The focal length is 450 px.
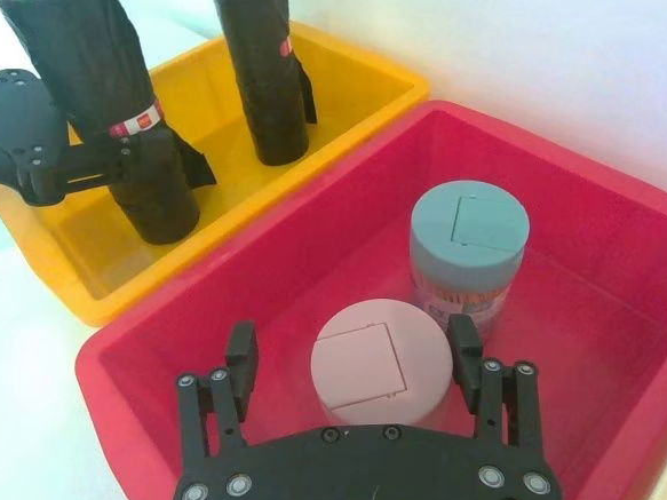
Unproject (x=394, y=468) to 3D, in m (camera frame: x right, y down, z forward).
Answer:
(0.014, 0.051, 0.104)

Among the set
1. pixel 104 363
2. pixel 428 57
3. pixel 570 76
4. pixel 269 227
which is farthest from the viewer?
pixel 428 57

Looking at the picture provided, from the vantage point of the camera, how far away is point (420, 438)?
11.1 centimetres

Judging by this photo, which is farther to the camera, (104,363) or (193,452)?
(104,363)

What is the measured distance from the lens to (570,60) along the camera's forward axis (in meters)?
0.23

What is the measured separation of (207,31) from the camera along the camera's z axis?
45.7 centimetres

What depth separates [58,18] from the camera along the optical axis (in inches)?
7.43

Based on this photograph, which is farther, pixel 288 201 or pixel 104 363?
pixel 288 201

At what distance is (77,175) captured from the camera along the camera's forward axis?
0.727 ft

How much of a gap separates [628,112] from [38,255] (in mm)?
299

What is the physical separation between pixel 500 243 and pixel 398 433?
8.9cm

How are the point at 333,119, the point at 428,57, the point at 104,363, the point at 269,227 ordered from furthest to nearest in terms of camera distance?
1. the point at 333,119
2. the point at 428,57
3. the point at 269,227
4. the point at 104,363

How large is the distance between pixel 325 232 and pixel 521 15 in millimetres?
151

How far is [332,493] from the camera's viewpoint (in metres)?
0.10

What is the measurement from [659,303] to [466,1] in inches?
7.35

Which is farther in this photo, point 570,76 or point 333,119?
point 333,119

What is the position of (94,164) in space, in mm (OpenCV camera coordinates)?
(-120, -43, 224)

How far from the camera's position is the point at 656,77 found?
20.2cm

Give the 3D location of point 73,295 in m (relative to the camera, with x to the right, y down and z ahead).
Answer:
(-0.116, 0.021, 0.200)

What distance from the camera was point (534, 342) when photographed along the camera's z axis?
228 mm

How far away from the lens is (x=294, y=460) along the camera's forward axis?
109 millimetres

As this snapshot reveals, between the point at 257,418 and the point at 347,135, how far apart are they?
15.4cm

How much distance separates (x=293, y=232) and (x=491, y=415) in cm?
12.3
